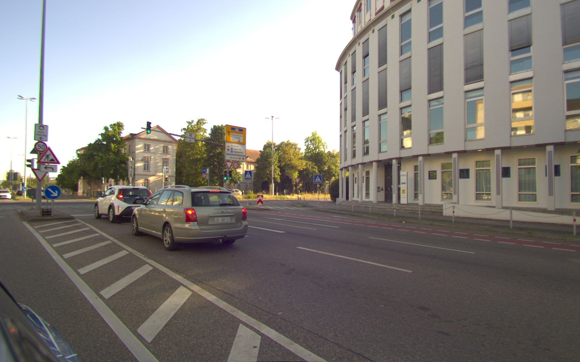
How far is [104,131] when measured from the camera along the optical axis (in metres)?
61.9

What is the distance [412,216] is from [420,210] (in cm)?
193

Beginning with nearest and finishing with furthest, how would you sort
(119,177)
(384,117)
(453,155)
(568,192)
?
(568,192) → (453,155) → (384,117) → (119,177)

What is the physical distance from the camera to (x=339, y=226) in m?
12.7

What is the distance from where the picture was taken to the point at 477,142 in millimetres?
18925

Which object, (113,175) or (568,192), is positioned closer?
(568,192)

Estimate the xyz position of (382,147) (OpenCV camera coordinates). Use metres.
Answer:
(8.19, -2.70, 25.45)

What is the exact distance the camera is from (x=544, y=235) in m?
11.6

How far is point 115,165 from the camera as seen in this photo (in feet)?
204

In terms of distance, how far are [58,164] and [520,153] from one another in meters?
25.0

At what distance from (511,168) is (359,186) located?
15.2 metres

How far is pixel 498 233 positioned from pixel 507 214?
16.5 ft

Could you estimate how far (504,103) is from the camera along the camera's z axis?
1793 cm

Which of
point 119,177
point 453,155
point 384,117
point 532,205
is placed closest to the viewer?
point 532,205

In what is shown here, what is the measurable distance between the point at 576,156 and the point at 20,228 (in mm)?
26315

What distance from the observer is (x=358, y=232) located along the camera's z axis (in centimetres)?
1110

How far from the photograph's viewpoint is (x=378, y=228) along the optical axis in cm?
1267

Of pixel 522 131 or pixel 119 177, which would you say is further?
pixel 119 177

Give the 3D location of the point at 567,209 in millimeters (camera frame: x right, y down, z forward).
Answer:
(14866, 1531, 15888)

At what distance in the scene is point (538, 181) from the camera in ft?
58.4

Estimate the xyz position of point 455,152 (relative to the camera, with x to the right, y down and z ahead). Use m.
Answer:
(11.21, -1.74, 19.93)

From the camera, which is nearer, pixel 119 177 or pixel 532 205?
pixel 532 205

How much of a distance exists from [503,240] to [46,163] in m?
18.0
